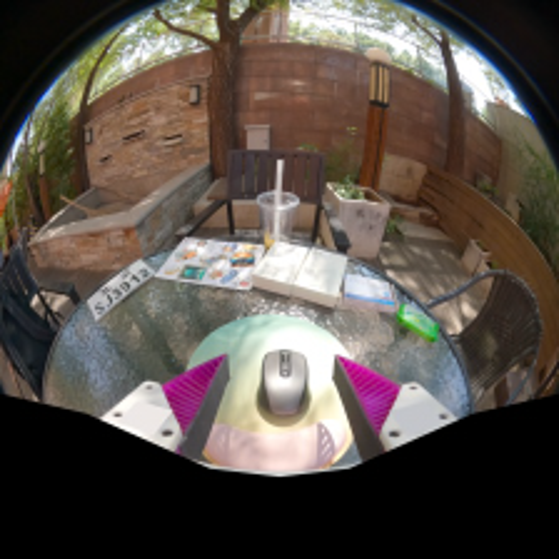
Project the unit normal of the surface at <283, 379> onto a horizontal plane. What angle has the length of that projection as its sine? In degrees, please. about 11°
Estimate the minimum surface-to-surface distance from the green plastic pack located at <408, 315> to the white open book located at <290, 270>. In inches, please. about 4 in
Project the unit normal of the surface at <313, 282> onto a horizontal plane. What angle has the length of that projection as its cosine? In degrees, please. about 89°
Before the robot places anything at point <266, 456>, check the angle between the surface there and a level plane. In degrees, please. about 3°
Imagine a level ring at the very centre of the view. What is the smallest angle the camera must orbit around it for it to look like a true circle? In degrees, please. about 48°
